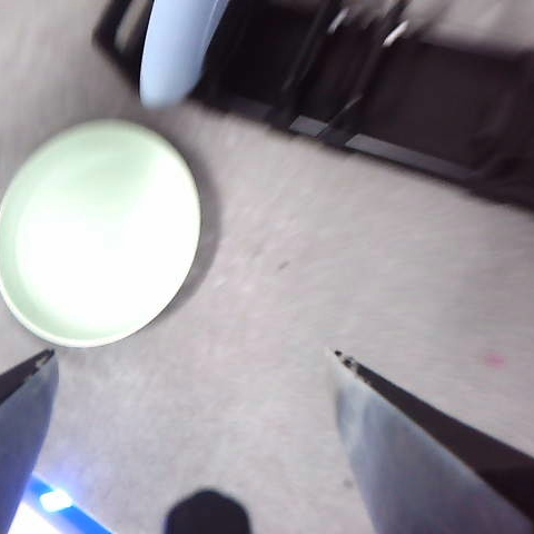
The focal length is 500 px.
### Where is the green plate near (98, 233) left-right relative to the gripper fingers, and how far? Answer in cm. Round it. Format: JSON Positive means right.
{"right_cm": -9}

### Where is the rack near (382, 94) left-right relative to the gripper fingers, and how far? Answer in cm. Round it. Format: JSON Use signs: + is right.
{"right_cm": 14}

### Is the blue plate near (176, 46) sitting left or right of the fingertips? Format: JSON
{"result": "left"}

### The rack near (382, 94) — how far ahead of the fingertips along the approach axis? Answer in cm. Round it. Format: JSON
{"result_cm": 30}

